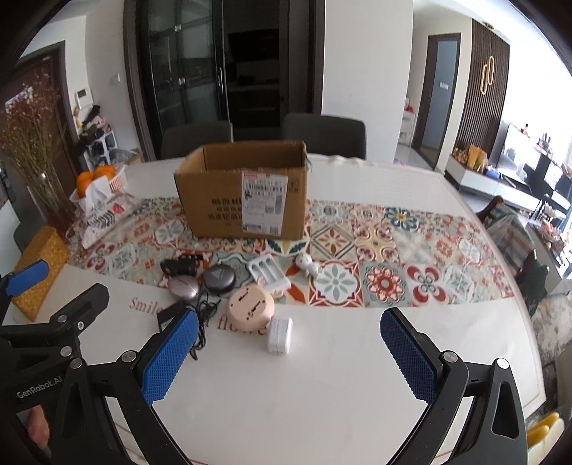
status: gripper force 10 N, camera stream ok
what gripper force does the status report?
10 N
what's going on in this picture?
A gripper with blue-padded jaws is over a white table with a patterned runner, a cardboard box and some small items and cables on it, in a home interior.
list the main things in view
table, cardboard box, patterned runner, chairs, cables, small gadgets, orange fruit, gripper jaws
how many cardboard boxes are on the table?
one
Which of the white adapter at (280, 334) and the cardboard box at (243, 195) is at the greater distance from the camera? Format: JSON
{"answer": "cardboard box"}
